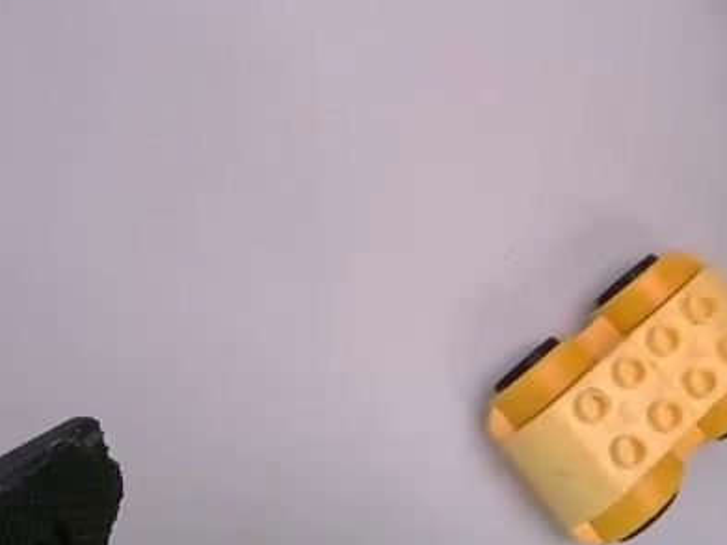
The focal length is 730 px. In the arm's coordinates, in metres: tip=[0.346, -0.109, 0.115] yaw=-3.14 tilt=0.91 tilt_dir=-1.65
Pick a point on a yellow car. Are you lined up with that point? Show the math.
Yellow car: at (640, 389)
Where the gripper would land if lowered vertically: (416, 513)
Error right in the image ≈ 0.064 m
Error up in the image ≈ 0.033 m
Image right, in the arm's axes = (cos(yaw), sin(yaw)) = (cos(-3.14), sin(-3.14)) = (-1.000, -0.002)
Image up, in the arm's axes = (-sin(yaw), cos(yaw)) = (0.002, -1.000)
Move = error right × image right + error up × image up = 0.064 × (-1.000, -0.002) + 0.033 × (0.002, -1.000) = (-0.064, -0.033) m
Goal = tip + move = (0.346, -0.109) + (-0.064, -0.033) = (0.282, -0.142) m
Length of the move = √((-0.064)² + (-0.033)²) = 0.072 m
Lined up (within 0.02 m)? 0.072 ≥ 0.02, so no
